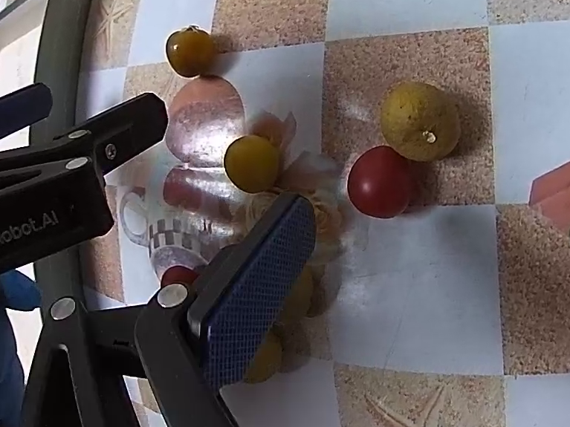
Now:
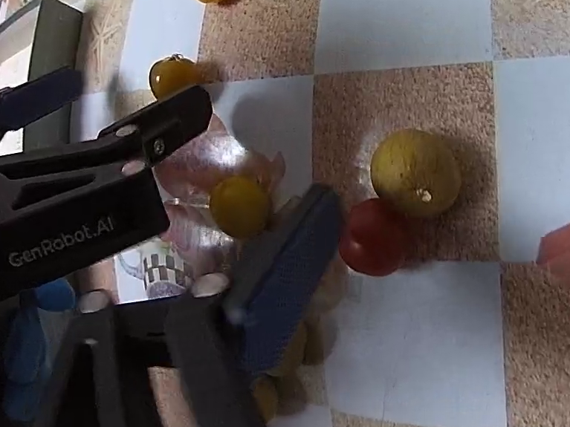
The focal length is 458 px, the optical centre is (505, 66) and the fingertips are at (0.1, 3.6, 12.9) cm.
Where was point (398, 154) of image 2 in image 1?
[407, 99]
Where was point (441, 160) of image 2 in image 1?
[445, 107]
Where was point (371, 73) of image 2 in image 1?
[378, 38]
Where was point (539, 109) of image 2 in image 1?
[530, 67]
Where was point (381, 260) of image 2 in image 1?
[387, 203]
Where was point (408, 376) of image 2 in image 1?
[409, 322]
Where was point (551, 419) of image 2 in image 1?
[545, 359]
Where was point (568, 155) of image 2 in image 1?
[556, 107]
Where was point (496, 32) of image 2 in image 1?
[491, 1]
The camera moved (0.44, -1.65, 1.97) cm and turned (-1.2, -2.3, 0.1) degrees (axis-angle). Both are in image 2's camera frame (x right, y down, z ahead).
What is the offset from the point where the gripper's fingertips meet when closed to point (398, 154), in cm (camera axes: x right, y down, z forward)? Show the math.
Same point in image 1: (407, 99)
Lens distortion: small
With the camera's turn undone = (407, 99) rotated by (1.2, 2.3, -0.1) degrees = (426, 89)
Disparity in y = 89 - 154 = -65 px
Pixels from centre = 89 - 66 = 23 px
Depth = (focal length * move down - pixels from centre * move ahead) / disparity = (458 * (-1.65) - 23 * 1.97) / (-65) = (-755.7 - 45.31) / (-65) = -801.01 / (-65) = 12.3 cm
Right of the camera = (x - centre x) * depth / focal length = (398 - 505) * 12.3 / 458 = -2.9 cm
Down from the camera = (y - centre y) * depth / focal length = (154 - 66) * 12.3 / 458 = 2.4 cm
Offset = (right, down, depth) - fingertips = (-2.9, 2.4, 12.3) - (0.1, 3.6, 12.9) = (-3.0, -1.2, -0.6) cm
Would the fingertips close on that exact spot? maybe
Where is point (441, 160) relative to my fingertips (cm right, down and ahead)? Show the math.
Same point in image 1: (445, 107)
Lens distortion: small
With the camera's turn undone = (445, 107) rotated by (1.2, 2.3, -0.1) degrees = (464, 97)
Disparity in y = 97 - 160 = -63 px
Pixels from centre = 97 - 66 = 31 px
Depth = (focal length * move down - pixels from centre * move ahead) / disparity = (458 * (-1.65) - 31 * 1.97) / (-63) = (-755.7 - 61.07) / (-63) = -816.77 / (-63) = 13.0 cm
Right of the camera = (x - centre x) * depth / focal length = (441 - 505) * 13.0 / 458 = -1.8 cm
Down from the camera = (y - centre y) * depth / focal length = (160 - 66) * 13.0 / 458 = 2.7 cm
Offset = (right, down, depth) - fingertips = (-1.8, 2.7, 13.0) - (0.1, 3.6, 12.9) = (-1.9, -0.9, 0.1) cm
Would the fingertips close on that exact spot? yes
